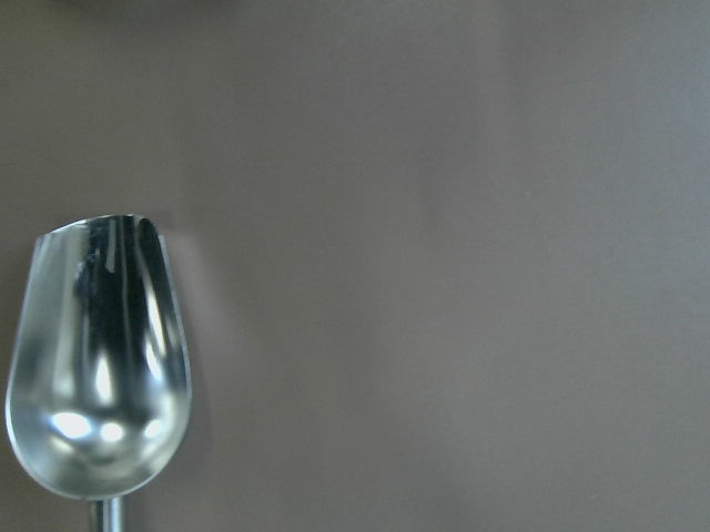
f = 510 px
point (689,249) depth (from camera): 0.283 meters
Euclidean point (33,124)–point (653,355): 0.376 meters
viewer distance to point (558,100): 0.281 meters
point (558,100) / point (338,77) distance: 0.121 meters
